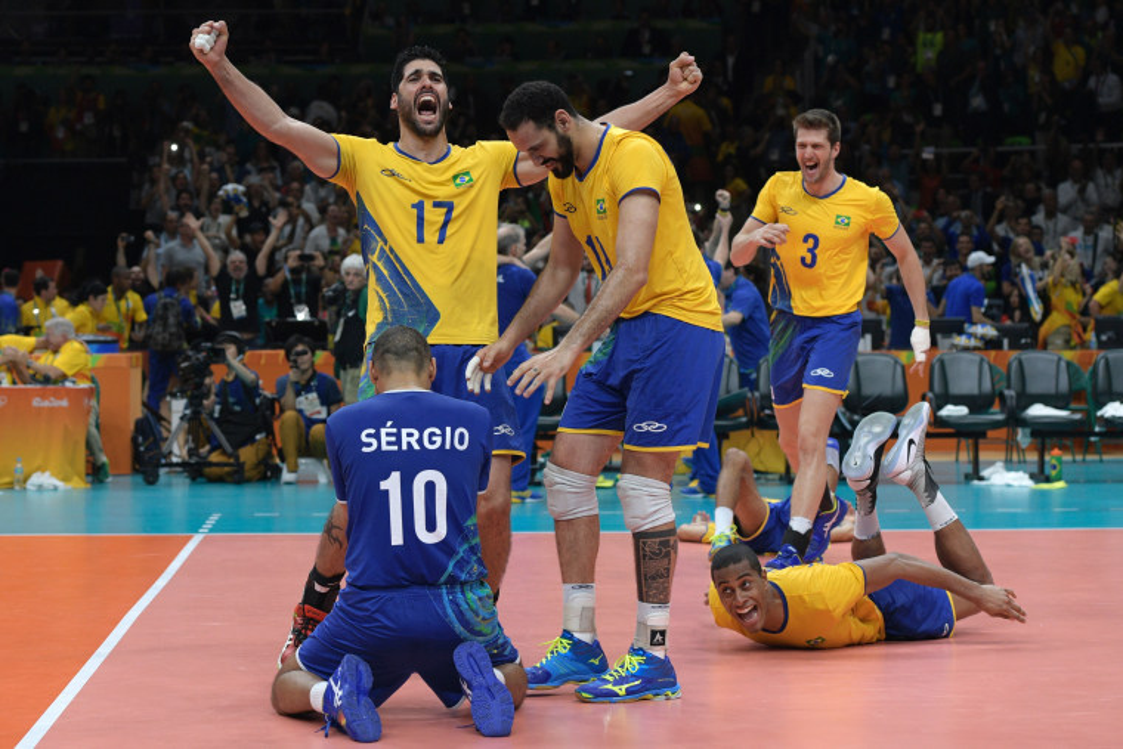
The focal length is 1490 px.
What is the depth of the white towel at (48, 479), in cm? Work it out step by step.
Edge pixels: (24, 486), (67, 487)
Actual span ≈ 40.1 cm
Span in the image = √((67 − 24)² + (487 − 486)²) = 43 px
Depth = focal length × actual span ÷ span in the image = 1490 × 40.1 ÷ 43 = 1389.5 cm
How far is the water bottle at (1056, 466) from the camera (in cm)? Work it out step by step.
Edge pixels: (1056, 446), (1055, 482)
Actual span ≈ 33.9 cm
Span in the image = √((1056 − 1055)² + (482 − 446)²) = 36 px
Depth = focal length × actual span ÷ span in the image = 1490 × 33.9 ÷ 36 = 1403.1 cm
